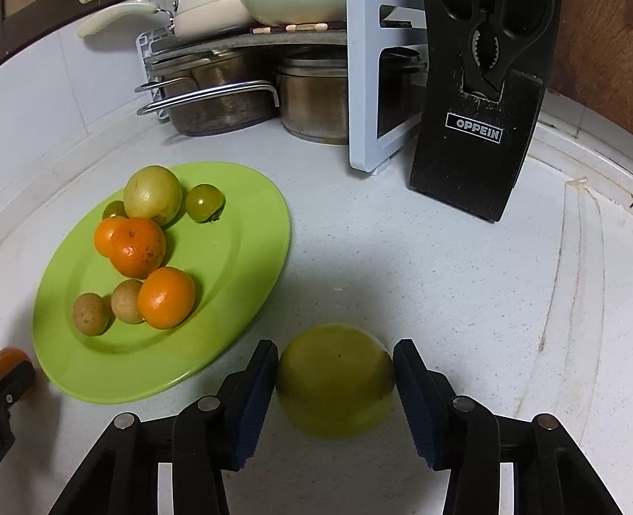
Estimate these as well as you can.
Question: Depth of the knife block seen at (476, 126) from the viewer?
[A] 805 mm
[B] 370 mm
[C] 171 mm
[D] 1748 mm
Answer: [C] 171 mm

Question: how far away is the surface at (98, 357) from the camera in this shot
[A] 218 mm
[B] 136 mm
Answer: [B] 136 mm

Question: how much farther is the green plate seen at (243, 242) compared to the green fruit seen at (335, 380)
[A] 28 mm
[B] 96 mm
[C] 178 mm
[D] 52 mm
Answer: [B] 96 mm

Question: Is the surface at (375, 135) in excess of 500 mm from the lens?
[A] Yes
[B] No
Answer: [B] No

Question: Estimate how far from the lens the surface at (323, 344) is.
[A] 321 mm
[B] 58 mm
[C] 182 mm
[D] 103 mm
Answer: [D] 103 mm

